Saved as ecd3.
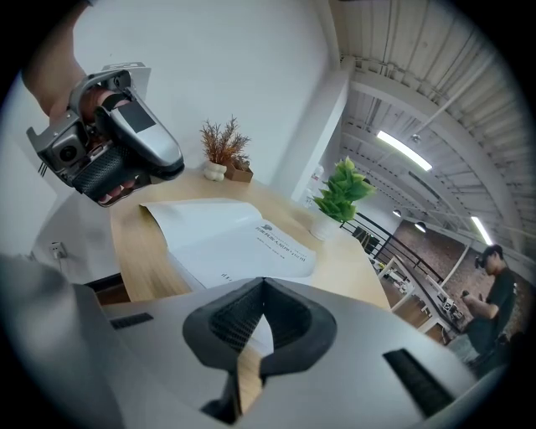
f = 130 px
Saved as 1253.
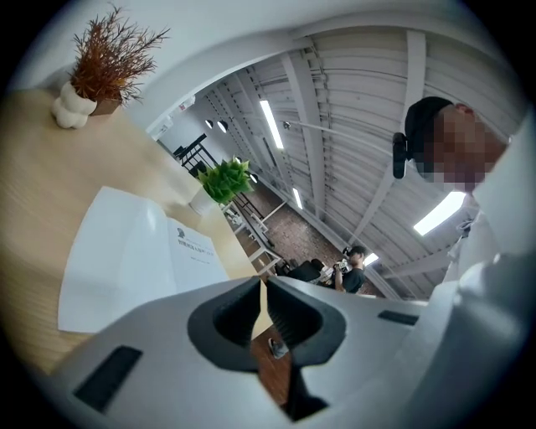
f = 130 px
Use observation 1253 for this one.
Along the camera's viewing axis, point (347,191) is 2.76 m out.
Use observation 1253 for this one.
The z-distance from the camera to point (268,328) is 0.31 m.
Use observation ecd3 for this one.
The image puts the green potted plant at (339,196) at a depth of 0.39 m.
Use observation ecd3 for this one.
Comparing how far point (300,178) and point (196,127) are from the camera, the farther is point (300,178).
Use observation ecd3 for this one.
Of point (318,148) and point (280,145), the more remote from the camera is point (318,148).
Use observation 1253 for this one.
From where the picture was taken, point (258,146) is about 4.52 m away.
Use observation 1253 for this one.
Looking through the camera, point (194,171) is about 3.45 m away.
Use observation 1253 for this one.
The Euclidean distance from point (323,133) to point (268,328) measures 2.92 m.
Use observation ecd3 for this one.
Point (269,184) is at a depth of 1.45 m.
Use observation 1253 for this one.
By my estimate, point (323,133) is 2.16 m from the camera.
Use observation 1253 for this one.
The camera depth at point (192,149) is 3.40 m.
